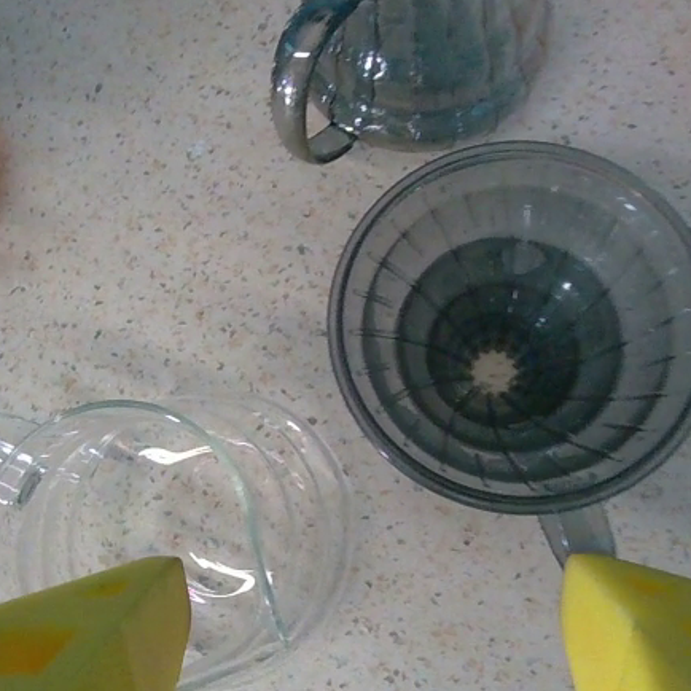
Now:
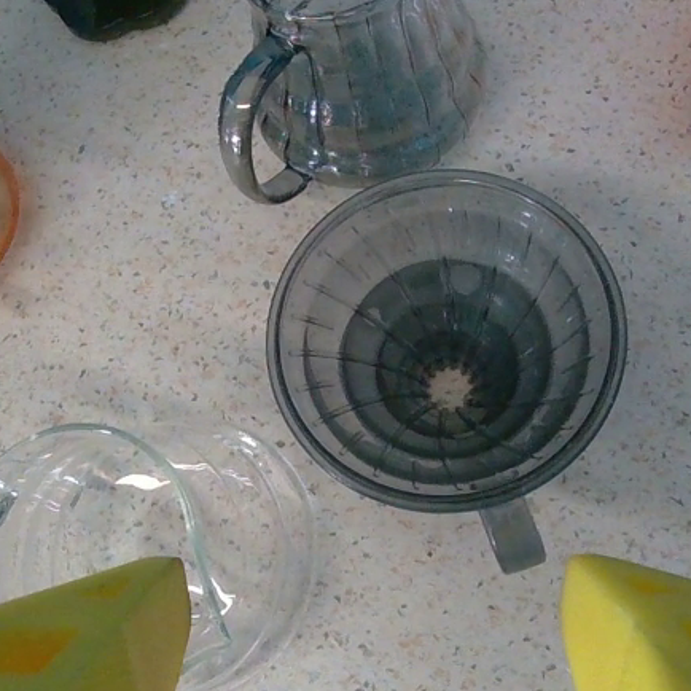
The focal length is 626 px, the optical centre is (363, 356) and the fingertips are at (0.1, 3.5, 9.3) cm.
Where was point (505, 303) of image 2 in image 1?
[571, 289]
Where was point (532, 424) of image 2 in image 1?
[600, 421]
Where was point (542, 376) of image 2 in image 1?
[608, 370]
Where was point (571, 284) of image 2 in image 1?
[655, 277]
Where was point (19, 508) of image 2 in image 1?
[45, 483]
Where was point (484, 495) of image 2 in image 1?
[561, 498]
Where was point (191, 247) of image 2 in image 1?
[219, 204]
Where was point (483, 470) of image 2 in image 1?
[553, 468]
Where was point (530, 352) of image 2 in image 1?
[595, 343]
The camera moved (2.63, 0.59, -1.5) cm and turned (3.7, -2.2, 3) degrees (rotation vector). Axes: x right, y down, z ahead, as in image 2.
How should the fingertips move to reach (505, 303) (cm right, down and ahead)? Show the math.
Same point in image 1: (571, 289)
Lens distortion: small
Without the rotation = (571, 289) rotated by (-3.7, 2.2, -3) degrees = (594, 318)
Shift in x = 594 − 505 = 89 px
Pixels from centre = 594 − 363 = 231 px
Depth = (focal length × move right − pixels from centre × move ahead) ÷ shift = (626 × 2.63 − 231 × (-1.5)) ÷ 89 = (1646.38 − (-346.5)) ÷ 89 = 1992.88 ÷ 89 = 22.4 cm
Right of the camera = (x − centre x) × depth ÷ focal length = (505 − 363) × 22.4 ÷ 626 = 5.1 cm
Down from the camera = (y − centre y) × depth ÷ focal length = (303 − 356) × 22.4 ÷ 626 = -1.9 cm
From the fingertips = (right, down, depth) − fingertips = (5.1, -1.9, 22.4) − (0.1, 3.5, 9.3) = (5.0, -5.4, 13.1) cm
Would closing now pinch that exact spot? no
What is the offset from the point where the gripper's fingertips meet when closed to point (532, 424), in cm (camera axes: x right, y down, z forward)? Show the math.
Same point in image 1: (600, 421)
Lens distortion: small
Without the rotation = (600, 421) rotated by (-3.7, 2.2, -3) degrees = (634, 450)
Shift in x = 634 − 532 = 102 px
Pixels from centre = 634 − 363 = 271 px
Depth = (focal length × move right − pixels from centre × move ahead) ÷ shift = (626 × 2.63 − 271 × (-1.5)) ÷ 102 = (1646.38 − (-406.5)) ÷ 102 = 2052.88 ÷ 102 = 20.1 cm
Right of the camera = (x − centre x) × depth ÷ focal length = (532 − 363) × 20.1 ÷ 626 = 5.4 cm
Down from the camera = (y − centre y) × depth ÷ focal length = (424 − 356) × 20.1 ÷ 626 = 2.2 cm
From the fingertips = (right, down, depth) − fingertips = (5.4, 2.2, 20.1) − (0.1, 3.5, 9.3) = (5.3, -1.3, 10.8) cm
Would closing now pinch that exact spot? no
